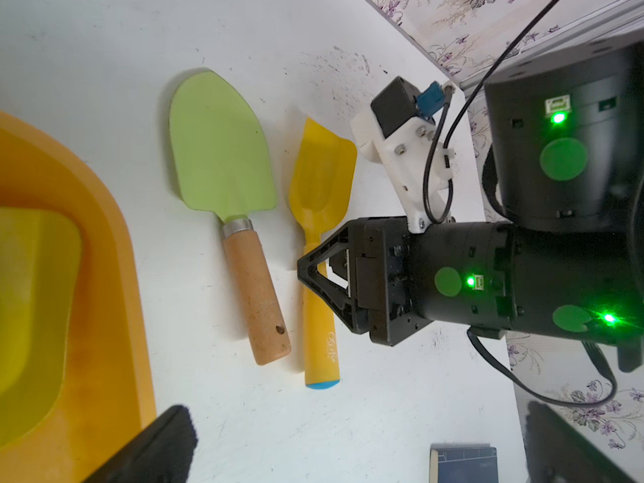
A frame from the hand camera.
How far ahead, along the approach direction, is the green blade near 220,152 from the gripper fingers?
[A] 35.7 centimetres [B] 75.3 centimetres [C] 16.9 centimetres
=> C
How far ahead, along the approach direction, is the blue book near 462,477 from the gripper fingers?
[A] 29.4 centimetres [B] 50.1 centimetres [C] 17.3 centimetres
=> C
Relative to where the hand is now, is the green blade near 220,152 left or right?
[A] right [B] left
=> B
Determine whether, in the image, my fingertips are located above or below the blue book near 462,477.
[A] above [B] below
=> A
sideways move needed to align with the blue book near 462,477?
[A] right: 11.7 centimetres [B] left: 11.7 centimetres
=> A
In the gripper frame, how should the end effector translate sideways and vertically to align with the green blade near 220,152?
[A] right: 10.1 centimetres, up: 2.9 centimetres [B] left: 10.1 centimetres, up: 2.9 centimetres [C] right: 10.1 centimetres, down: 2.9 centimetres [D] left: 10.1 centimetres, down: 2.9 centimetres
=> B
